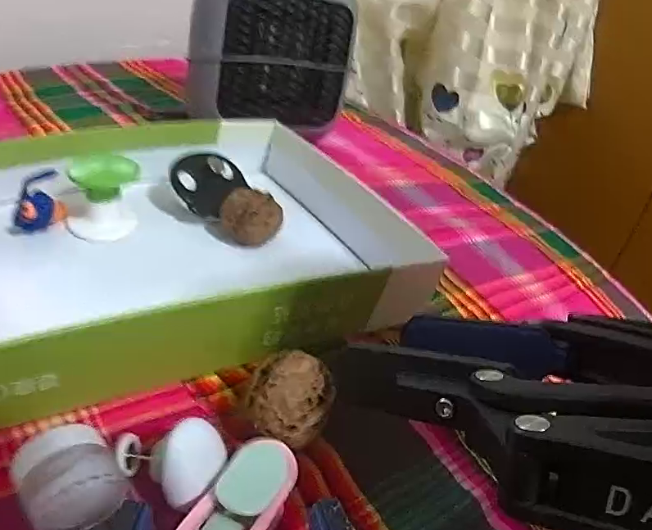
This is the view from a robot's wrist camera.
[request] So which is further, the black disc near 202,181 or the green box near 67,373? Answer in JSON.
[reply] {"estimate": "black disc"}
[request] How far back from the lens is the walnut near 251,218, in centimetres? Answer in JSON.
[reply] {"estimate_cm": 22.5}
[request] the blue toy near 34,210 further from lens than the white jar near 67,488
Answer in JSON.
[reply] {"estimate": true}
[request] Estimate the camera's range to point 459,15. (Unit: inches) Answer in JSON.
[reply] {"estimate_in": 27.6}
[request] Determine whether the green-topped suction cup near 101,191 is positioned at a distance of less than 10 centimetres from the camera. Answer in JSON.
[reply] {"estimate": false}
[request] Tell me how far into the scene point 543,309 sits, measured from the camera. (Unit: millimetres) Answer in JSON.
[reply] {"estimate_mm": 283}
